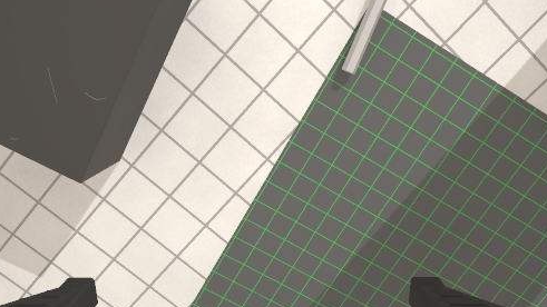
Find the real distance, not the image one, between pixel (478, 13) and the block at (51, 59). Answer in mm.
133 millimetres

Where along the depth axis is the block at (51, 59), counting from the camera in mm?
107 millimetres

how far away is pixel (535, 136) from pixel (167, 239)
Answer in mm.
141 millimetres

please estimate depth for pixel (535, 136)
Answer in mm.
142 millimetres

